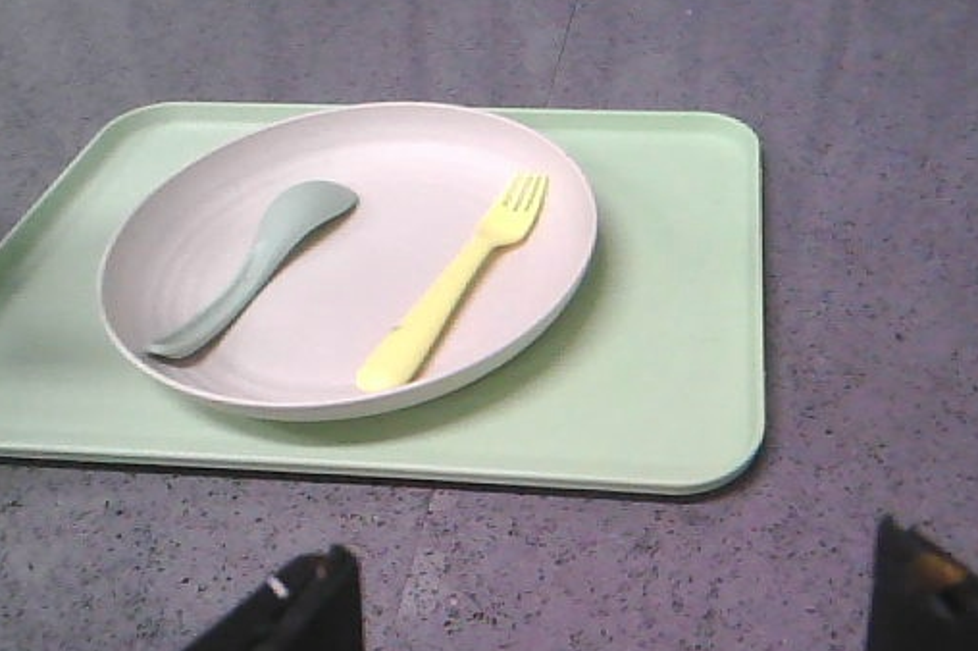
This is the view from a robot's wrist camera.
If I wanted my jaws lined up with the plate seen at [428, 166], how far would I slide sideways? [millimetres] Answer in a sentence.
Lining my fingers up with the plate seen at [428, 166] takes a sideways move of 94 mm to the left.

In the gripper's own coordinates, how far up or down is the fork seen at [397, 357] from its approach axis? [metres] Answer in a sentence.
For the arm to point straight at the fork seen at [397, 357], its up/down shift in the gripper's frame is 0.072 m down.

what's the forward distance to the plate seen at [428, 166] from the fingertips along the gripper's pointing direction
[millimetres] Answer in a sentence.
The axial distance from the jaws to the plate seen at [428, 166] is 418 mm.

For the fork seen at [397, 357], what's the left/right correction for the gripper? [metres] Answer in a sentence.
The off-center distance of the fork seen at [397, 357] from the gripper centerline is 0.088 m to the left.

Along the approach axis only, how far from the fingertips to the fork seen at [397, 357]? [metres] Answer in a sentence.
Along where the gripper points, the separation between its tips and the fork seen at [397, 357] is 0.280 m.

